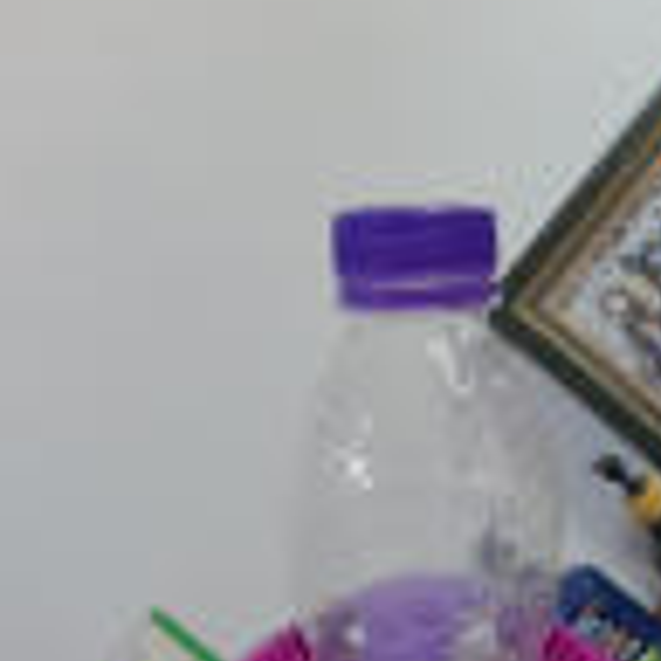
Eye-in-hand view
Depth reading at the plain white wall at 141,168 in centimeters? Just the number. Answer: 59.9
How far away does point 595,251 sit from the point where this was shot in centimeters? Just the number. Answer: 47.9
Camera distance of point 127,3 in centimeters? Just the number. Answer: 60.1
